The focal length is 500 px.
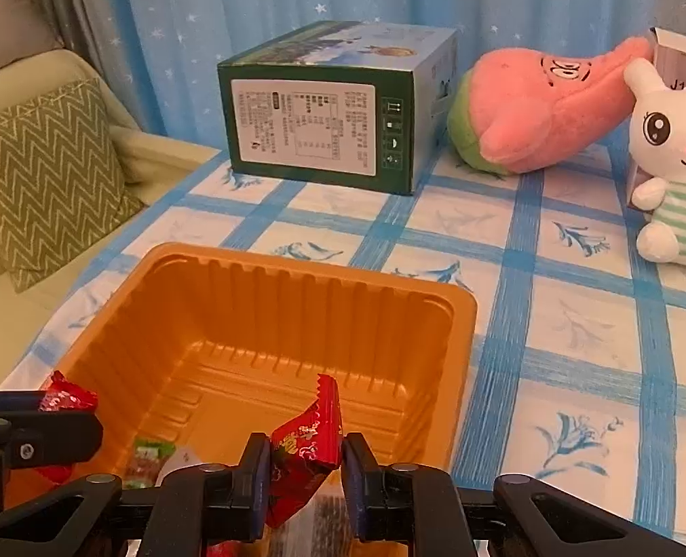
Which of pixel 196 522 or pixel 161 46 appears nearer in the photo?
pixel 196 522

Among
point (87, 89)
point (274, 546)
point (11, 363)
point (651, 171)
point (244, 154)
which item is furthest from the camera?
point (87, 89)

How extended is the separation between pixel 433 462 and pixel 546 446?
113 mm

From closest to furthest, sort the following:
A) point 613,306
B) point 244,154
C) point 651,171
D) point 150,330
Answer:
1. point 150,330
2. point 613,306
3. point 651,171
4. point 244,154

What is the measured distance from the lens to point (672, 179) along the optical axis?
0.372 meters

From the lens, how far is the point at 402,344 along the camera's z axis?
0.305 meters

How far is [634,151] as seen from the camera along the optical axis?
401 mm

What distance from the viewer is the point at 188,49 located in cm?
109.3

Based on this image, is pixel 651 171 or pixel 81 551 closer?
pixel 81 551

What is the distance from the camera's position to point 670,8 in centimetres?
47.3

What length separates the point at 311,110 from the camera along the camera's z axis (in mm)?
477

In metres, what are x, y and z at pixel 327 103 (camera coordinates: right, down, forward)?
(-0.013, -0.168, 0.467)

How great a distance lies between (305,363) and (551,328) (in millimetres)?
180

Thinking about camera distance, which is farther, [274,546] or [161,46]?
[161,46]

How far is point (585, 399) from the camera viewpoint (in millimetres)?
300

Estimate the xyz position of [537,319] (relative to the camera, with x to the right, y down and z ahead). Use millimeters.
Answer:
(144, 28, 356)

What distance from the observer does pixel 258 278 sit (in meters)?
0.319

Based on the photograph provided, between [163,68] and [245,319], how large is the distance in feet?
3.524

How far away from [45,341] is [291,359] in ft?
0.654

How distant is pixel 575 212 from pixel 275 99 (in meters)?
0.317

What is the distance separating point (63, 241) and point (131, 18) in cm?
60.6

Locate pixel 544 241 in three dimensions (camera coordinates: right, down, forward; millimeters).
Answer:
(181, -35, 433)

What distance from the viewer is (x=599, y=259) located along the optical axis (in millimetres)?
410
